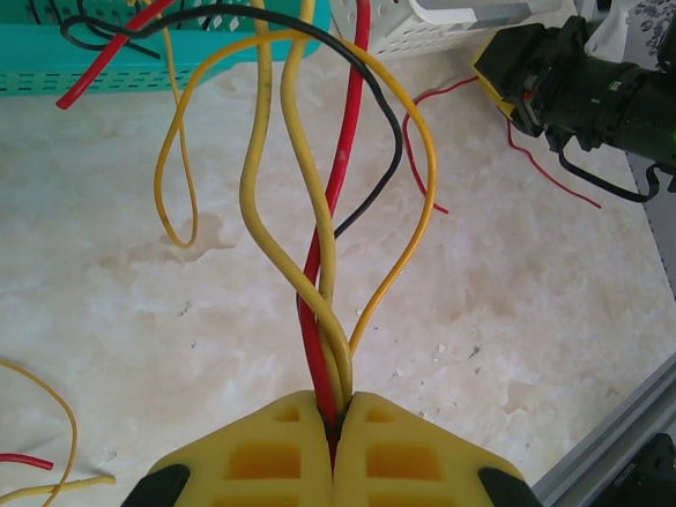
estimated depth of the surface at 35,120 ... 242 millimeters.
camera range to the teal basket at 37,64 ... 155 millimeters.
real distance the teal basket at 37,64 to the surface at 247,432 ... 155 millimeters.
the surface at 244,64 depth from viewpoint ... 319 millimeters.
shallower of the surface at 247,432 and the surface at 45,17 ... The surface at 247,432.
the surface at 593,409 depth (from camera) ... 461 millimeters.
the surface at 484,273 depth value ... 411 millimeters.
the surface at 494,153 camera range ... 453 millimeters.
